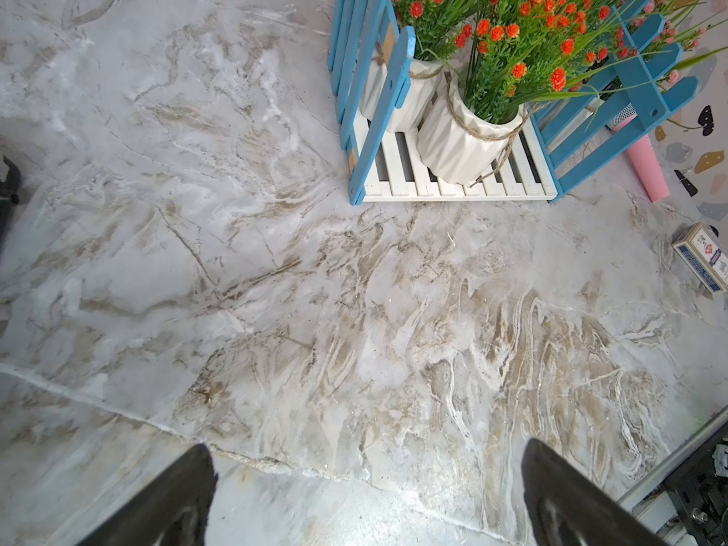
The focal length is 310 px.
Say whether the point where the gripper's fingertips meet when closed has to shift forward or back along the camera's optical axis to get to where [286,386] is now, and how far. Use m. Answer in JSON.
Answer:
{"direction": "forward", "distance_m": 0.172}

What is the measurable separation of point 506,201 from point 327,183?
9.21 inches

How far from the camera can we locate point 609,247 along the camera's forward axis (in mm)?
426

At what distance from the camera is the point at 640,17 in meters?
0.317

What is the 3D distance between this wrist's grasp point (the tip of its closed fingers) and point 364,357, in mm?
198

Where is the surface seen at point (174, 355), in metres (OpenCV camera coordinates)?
(-0.155, 0.063, 0.252)

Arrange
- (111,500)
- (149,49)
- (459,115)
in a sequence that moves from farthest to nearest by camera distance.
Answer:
(149,49) → (459,115) → (111,500)

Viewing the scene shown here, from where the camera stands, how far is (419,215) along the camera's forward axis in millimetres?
360

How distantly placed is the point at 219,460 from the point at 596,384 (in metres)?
0.397

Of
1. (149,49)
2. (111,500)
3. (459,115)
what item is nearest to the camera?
(111,500)

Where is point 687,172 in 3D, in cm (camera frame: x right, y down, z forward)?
(58.7, -17.0, 55.4)

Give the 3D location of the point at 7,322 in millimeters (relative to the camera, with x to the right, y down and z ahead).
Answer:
(-266, 34, 233)

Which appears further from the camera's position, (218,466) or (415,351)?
(415,351)

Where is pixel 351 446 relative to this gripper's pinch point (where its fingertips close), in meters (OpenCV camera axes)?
(-0.012, 0.087, 0.169)

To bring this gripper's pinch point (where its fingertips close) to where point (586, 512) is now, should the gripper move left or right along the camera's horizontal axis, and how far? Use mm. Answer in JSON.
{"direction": "right", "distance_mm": 47}

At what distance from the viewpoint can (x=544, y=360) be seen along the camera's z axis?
13.38 inches

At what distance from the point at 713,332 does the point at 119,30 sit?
0.825m

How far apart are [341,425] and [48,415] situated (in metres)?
0.213

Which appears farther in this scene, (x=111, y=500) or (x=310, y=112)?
(x=310, y=112)

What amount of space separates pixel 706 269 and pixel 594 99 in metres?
0.303

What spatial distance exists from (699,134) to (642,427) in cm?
50.4

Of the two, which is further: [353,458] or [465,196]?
[465,196]

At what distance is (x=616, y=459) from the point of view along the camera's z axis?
0.322 metres

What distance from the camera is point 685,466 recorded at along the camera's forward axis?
330mm

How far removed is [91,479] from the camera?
0.214 meters

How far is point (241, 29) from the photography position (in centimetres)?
38.1

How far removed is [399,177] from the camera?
347mm
